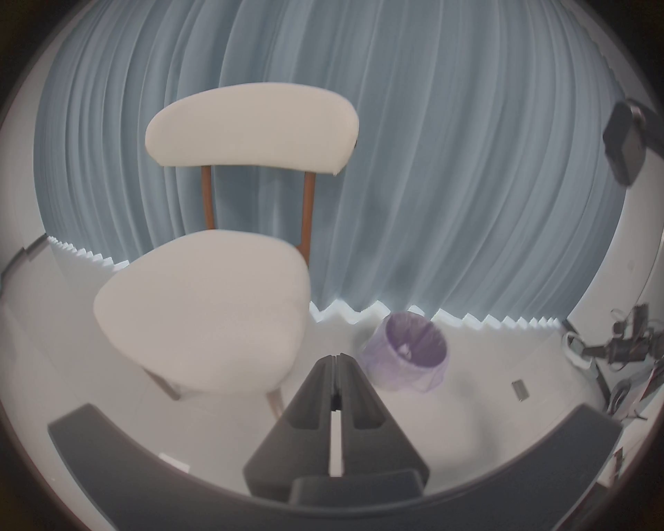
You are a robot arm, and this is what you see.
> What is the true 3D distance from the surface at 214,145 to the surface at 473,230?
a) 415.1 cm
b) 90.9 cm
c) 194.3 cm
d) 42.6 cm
b
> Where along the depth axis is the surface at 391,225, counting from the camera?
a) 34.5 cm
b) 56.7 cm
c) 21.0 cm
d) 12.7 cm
b
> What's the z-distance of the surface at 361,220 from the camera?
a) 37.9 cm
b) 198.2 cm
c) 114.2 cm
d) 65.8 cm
d
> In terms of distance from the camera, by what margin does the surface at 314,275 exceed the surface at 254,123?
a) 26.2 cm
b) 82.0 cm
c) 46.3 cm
c
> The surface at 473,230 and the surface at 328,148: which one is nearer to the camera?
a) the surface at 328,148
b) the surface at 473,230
a
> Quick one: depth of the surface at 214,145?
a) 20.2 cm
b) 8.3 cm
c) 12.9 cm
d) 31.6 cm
d
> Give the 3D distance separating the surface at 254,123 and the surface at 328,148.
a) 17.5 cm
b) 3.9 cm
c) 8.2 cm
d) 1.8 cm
a
